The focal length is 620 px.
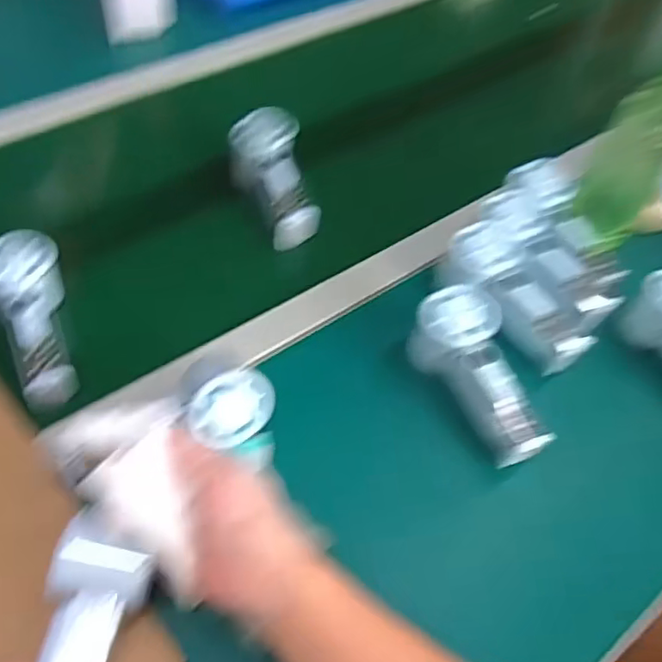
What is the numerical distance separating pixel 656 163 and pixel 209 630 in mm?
582

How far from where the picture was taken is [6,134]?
2.388 feet

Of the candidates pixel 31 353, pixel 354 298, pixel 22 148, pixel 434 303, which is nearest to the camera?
pixel 31 353

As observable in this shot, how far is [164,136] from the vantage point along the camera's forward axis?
1506mm

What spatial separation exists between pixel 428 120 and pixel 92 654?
1.401m

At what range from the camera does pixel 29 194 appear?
1312mm

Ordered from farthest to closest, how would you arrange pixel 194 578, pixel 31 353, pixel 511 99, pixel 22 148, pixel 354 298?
pixel 511 99 > pixel 22 148 > pixel 354 298 > pixel 31 353 > pixel 194 578

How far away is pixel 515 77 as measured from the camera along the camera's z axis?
4.672ft

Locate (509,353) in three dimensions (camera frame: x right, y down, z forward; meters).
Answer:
(0.161, 0.024, 0.592)

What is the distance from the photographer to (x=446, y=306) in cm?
53.5

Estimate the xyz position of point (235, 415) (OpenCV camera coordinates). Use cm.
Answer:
(-7.3, 6.4, 45.5)

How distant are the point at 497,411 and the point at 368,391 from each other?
155 millimetres

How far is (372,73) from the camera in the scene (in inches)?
59.40

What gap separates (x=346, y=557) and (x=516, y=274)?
1.071ft

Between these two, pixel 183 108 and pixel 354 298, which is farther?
pixel 183 108

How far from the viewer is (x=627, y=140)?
24.68 inches

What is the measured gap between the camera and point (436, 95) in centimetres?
149.6

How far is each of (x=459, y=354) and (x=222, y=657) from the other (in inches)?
11.93

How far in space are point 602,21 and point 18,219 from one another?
1.296 m

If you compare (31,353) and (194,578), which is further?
(31,353)

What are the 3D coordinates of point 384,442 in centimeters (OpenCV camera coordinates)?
(5.3, 11.8, 63.8)

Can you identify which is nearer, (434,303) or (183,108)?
(434,303)

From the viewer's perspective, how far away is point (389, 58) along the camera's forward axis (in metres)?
1.486
